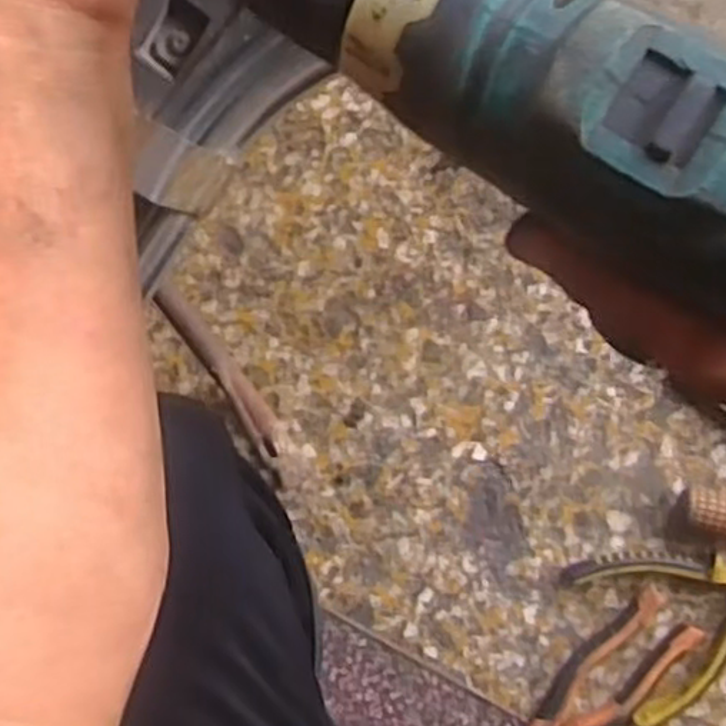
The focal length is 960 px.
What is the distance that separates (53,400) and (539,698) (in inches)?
19.82

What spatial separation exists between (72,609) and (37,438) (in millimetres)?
51

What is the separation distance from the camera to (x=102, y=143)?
27.3 cm

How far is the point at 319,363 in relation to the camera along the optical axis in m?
0.709

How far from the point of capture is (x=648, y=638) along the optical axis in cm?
66.1

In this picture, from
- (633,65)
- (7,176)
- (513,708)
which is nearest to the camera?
(633,65)

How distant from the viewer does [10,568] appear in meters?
0.267

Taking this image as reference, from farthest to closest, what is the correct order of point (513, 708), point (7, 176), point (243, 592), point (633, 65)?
point (513, 708) → point (243, 592) → point (7, 176) → point (633, 65)

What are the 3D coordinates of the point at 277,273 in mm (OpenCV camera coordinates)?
(-63, -67, 718)

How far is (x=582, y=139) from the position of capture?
7.93 inches

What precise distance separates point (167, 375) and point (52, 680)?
0.455m

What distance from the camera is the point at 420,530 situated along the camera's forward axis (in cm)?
69.0

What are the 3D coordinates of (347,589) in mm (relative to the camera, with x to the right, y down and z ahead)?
(-11, 165, 695)

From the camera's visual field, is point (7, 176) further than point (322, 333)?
No

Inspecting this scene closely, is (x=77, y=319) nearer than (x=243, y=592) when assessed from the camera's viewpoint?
Yes

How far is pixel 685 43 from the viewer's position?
202mm

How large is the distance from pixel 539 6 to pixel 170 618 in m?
0.247

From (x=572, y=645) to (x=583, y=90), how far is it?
543 mm

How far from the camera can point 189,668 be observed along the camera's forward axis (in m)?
0.352

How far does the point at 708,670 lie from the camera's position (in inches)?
25.27

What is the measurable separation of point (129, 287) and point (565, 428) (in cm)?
45.5

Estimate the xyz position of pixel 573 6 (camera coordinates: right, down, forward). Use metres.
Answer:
(0.044, -0.075, 0.204)

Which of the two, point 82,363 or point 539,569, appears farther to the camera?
point 539,569
